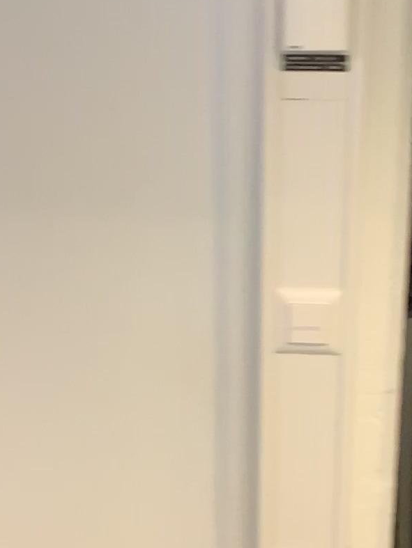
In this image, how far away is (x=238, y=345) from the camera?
1.55m

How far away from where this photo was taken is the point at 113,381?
160 cm

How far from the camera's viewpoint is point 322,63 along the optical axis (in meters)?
1.34

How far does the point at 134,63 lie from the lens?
1459 millimetres

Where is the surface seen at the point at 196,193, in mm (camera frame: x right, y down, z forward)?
(-12, -109, 1501)

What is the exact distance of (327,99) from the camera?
136 centimetres

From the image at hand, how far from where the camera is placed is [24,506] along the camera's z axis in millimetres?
1679

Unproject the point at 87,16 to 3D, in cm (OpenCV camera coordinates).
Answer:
(-15, -33, 145)

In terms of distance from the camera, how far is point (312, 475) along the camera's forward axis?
1509 millimetres

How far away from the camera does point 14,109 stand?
1.50m

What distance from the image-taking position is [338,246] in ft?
4.63
